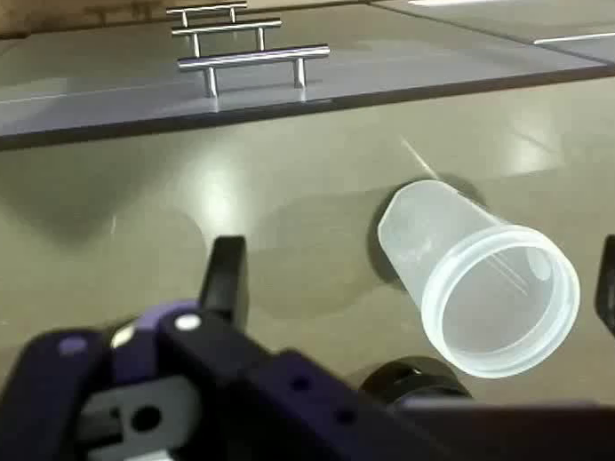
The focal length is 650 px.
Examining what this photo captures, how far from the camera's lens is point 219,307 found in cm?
12.6

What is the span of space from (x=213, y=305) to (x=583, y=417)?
0.218 ft

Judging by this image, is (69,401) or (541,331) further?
(541,331)

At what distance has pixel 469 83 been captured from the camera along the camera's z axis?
19.15 inches

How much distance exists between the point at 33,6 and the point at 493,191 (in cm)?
106.1

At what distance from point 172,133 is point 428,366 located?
0.287m

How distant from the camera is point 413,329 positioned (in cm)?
53.4

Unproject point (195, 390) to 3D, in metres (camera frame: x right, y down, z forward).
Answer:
(-0.018, 0.026, 0.108)

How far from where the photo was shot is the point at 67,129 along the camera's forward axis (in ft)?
1.430

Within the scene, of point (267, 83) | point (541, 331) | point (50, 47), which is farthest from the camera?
point (50, 47)

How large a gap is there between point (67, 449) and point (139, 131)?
1.217 ft

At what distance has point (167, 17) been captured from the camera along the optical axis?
4.262ft

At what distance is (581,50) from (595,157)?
0.406 feet

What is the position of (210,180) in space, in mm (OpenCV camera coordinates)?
(-67, -35, 450)

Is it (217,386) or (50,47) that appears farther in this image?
(50,47)

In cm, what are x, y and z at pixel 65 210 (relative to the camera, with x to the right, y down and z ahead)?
(-16.2, -1.4, 43.5)

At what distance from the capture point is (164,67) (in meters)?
0.661

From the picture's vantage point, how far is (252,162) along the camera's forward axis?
1.482 ft

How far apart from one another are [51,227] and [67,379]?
36.5 cm

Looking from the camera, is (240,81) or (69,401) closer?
(69,401)

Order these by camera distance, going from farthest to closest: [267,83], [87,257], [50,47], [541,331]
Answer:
[50,47], [267,83], [87,257], [541,331]

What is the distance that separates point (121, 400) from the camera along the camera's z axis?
0.111 metres

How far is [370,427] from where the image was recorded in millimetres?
85
